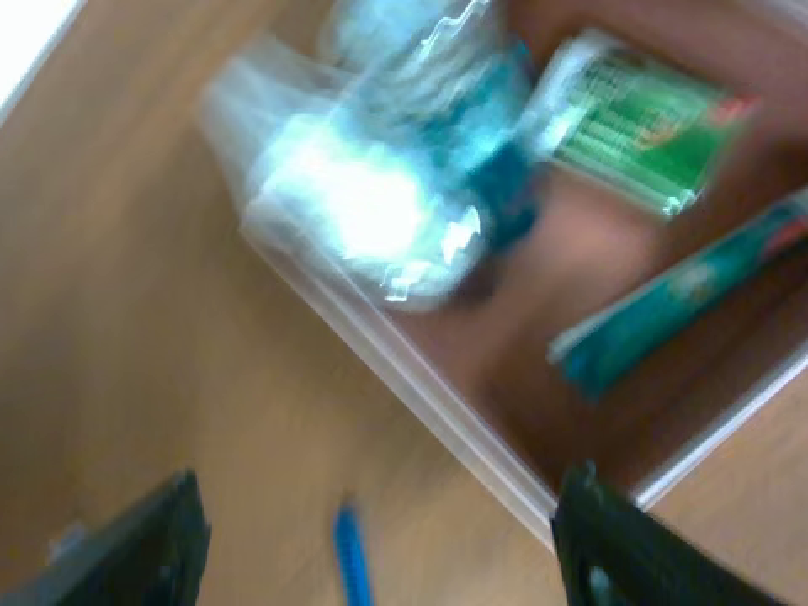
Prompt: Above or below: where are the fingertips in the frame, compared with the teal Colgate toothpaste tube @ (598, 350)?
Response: below

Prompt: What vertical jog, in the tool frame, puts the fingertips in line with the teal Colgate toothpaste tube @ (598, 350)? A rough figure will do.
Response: down by 7 centimeters

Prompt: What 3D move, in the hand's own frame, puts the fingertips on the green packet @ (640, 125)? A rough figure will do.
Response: right by 12 centimeters, then up by 4 centimeters, then forward by 19 centimeters

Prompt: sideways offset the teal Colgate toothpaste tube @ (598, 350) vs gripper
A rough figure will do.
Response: right by 11 centimeters

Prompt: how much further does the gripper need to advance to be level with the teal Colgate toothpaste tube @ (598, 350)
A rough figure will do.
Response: 16 centimeters

